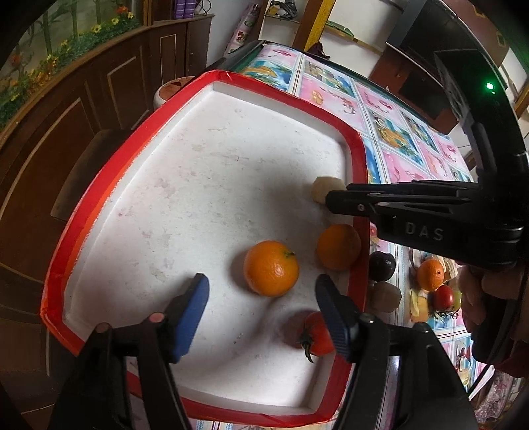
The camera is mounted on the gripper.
**Question:** Picture this frame reflected across its vertical center line. On which side of the orange located at column 271, row 268, right or left, does the dark plum land?
**Answer:** left

**Question:** Pushed sideways the long way to the frame's border, which border does the dark plum hit, right or left?
**Answer:** left

**Question:** Rotating the image by a full turn, which half holds the tan round fruit located at column 387, row 296, left or right?
**Answer:** right

**Question:** Pulled directly away from the camera, would the orange located at column 271, row 268 lead the way ahead of the pale yellowish fruit located at column 322, row 192?
**Answer:** no

